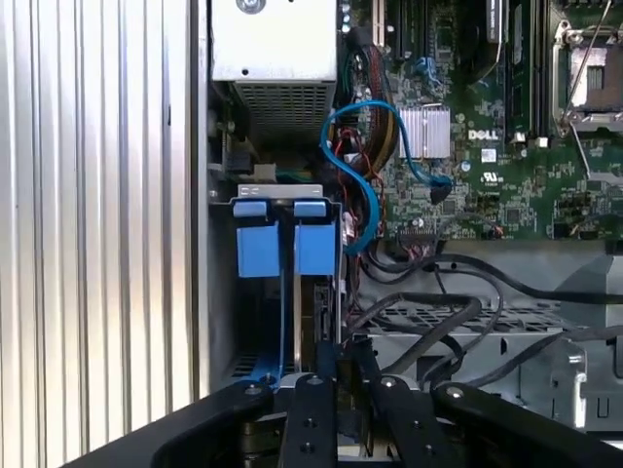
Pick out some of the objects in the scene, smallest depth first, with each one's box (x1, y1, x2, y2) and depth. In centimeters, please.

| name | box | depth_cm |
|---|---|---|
| black cable | [466, 326, 623, 387] | 24.7 |
| black cable | [420, 269, 504, 388] | 24.9 |
| black cable | [381, 254, 623, 305] | 25.8 |
| silver heat sink | [399, 107, 451, 159] | 32.4 |
| CPU socket | [551, 12, 623, 186] | 32.9 |
| black cable | [433, 212, 501, 252] | 33.0 |
| black cable | [364, 240, 417, 274] | 33.2 |
| green motherboard | [380, 0, 623, 240] | 33.3 |
| black cable | [361, 252, 418, 286] | 33.9 |
| corrugated metal panel | [0, 0, 193, 468] | 34.1 |

